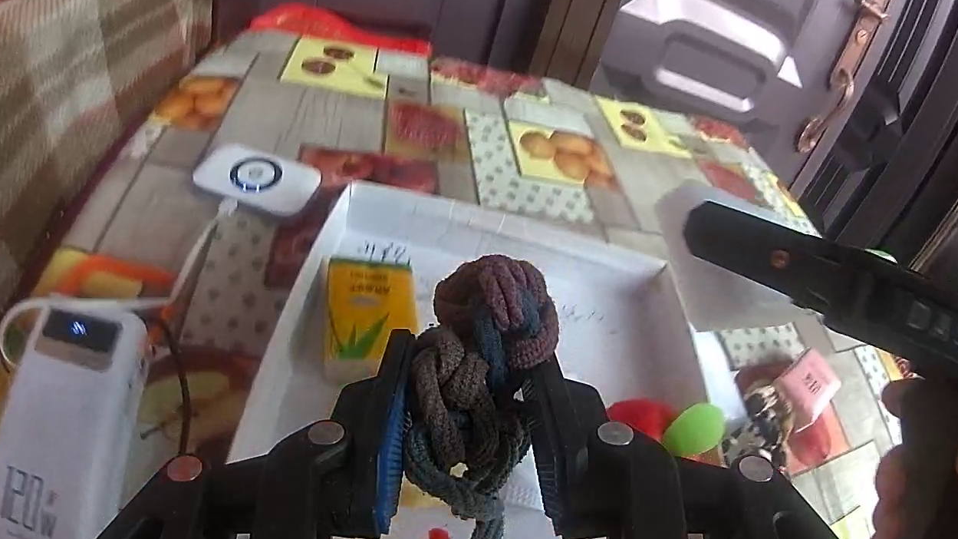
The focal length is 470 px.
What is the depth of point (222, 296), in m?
0.273
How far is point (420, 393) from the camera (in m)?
0.097
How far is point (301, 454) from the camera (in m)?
0.071
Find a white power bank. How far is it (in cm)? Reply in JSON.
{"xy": [95, 395], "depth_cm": 16.4}
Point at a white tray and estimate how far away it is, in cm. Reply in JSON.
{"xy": [627, 340], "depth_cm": 33.1}
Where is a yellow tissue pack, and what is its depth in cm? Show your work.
Pixel: (372, 302)
Opposite edges: (327, 320), (416, 323)
Apparent span = sqrt((416 - 327)**2 + (323 - 320)**2) = 89 px
True span ~ 5.0 cm
Depth = focal length * true span / apparent span = 470 * 5.0 / 89 = 26.4 cm
